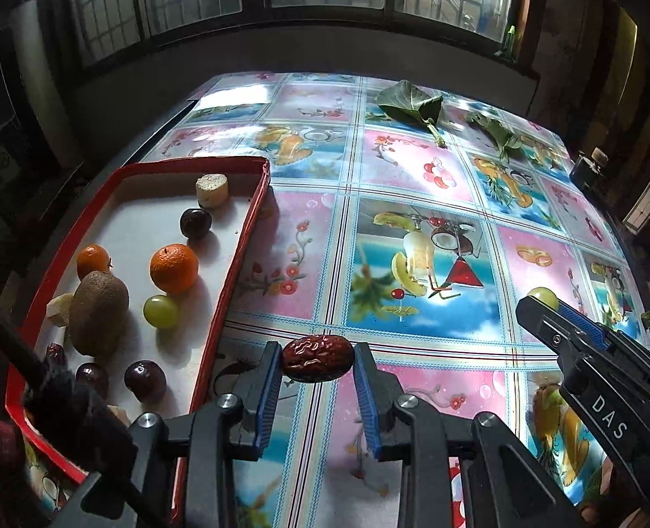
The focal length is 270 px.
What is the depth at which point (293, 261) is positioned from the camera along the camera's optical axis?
200 millimetres

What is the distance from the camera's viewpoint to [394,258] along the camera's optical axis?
20.4cm

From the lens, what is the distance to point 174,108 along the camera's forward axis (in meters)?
0.397

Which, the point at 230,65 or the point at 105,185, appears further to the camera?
the point at 230,65

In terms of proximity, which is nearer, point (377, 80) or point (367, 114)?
point (367, 114)

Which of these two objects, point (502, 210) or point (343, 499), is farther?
point (502, 210)

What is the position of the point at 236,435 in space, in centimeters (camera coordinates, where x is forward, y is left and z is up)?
(6.5, 2.6, -5.0)

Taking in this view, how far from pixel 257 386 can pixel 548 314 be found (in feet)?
0.474

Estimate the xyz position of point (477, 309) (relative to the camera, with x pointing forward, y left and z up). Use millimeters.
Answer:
(180, -114, -32)

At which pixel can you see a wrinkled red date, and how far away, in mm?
(318, 364), 106 mm

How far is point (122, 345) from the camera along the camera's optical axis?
15.0 cm

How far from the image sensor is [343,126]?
0.330 metres

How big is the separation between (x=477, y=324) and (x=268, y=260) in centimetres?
16.2

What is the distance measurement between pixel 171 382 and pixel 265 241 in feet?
0.414

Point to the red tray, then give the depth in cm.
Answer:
[236,254], 16.4 cm

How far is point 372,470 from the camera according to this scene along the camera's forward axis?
0.388ft

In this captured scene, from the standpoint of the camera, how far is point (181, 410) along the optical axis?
130mm

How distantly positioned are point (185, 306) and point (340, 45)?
119.2 cm

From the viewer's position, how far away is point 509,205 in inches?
10.01
